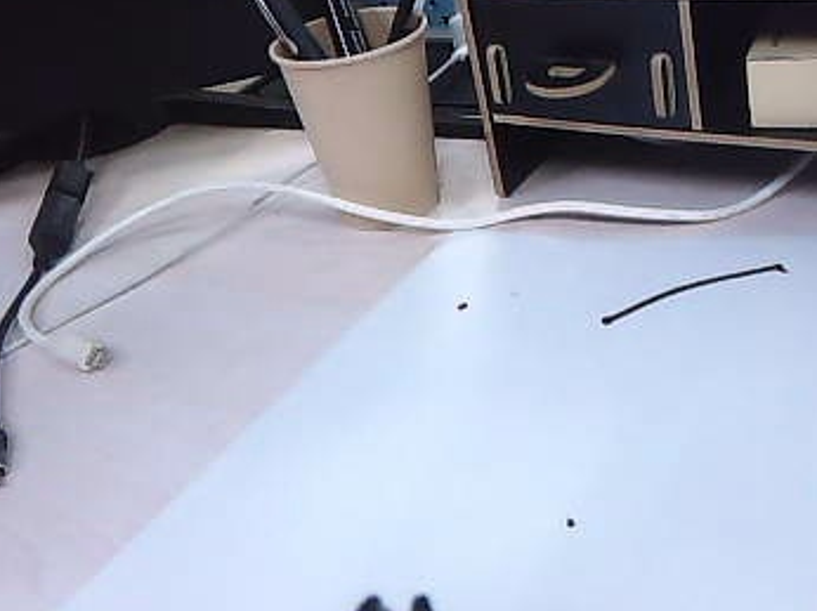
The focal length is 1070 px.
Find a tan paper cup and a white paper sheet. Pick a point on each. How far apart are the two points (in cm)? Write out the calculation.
Tan paper cup: at (362, 104), depth ≈ 49.4 cm
White paper sheet: at (799, 574), depth ≈ 30.1 cm
Offset across the image ≈ 20.9 cm
Depth offset = 49.4 − 30.1 = 19.3 cm
Total distance = √(offset across the image² + depth offset²) = √(20.9² + 19.3²) = 28.4 cm
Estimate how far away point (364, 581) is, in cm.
32.5
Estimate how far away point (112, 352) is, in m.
0.468
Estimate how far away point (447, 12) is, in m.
0.749
